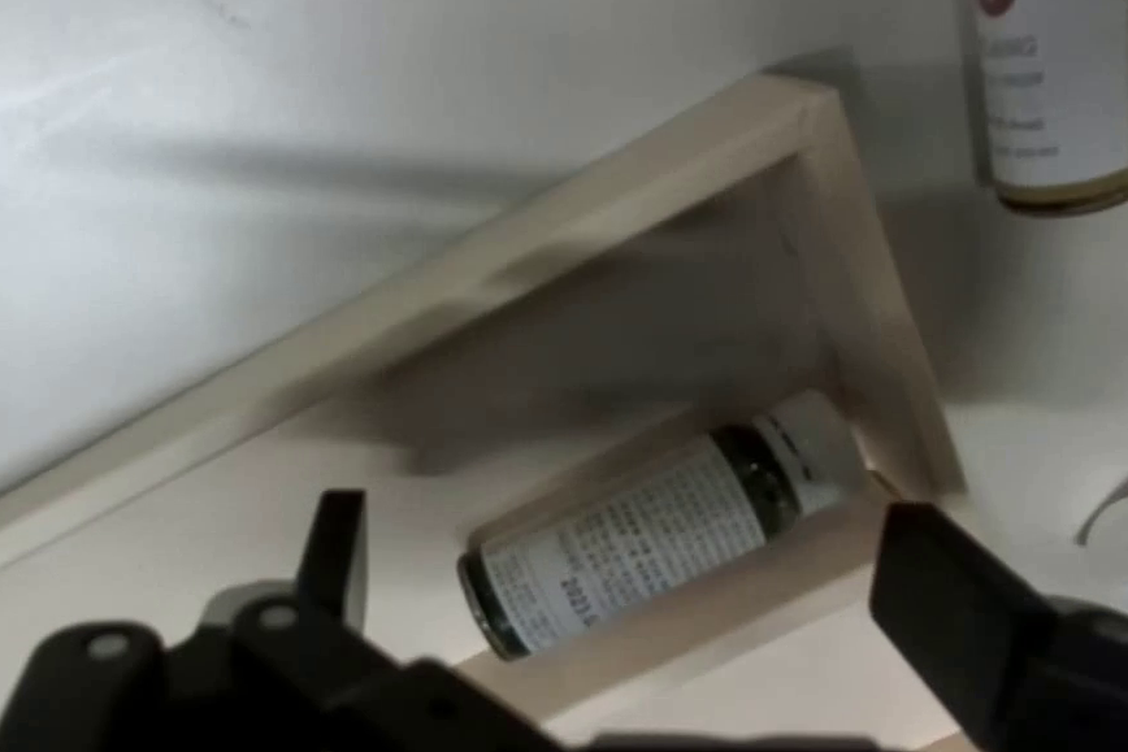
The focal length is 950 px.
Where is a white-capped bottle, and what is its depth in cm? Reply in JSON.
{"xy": [620, 547], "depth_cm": 18.1}
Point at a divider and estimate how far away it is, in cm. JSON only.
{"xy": [692, 627], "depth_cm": 19.4}
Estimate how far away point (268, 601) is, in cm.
11.6
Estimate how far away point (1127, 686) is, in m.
0.101
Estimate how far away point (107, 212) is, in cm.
16.5
